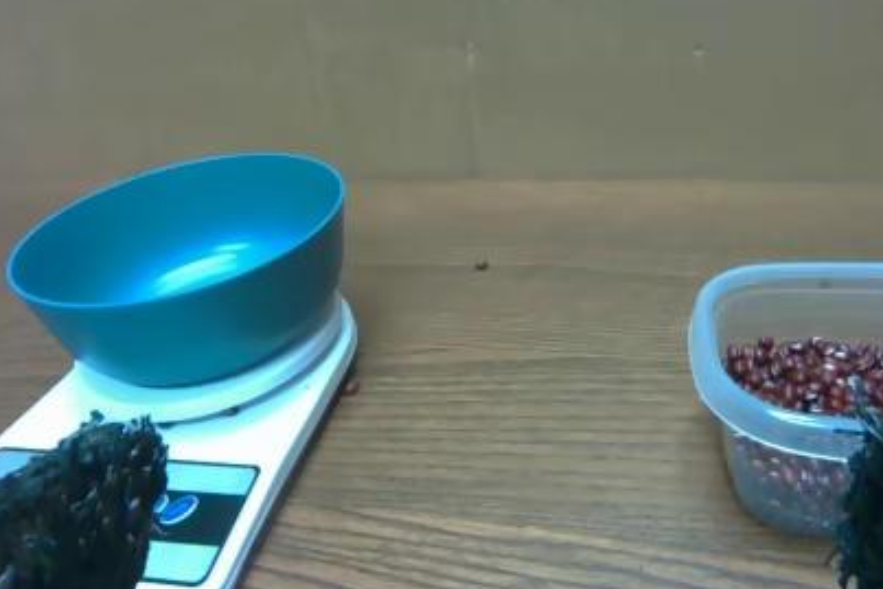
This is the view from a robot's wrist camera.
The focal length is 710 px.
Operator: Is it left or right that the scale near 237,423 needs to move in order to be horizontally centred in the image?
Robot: Right.
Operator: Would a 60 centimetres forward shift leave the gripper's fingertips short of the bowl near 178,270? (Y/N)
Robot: N.
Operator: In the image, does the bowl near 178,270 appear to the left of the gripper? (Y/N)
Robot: Y.
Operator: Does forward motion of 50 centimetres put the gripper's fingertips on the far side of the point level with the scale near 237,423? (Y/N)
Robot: Y.
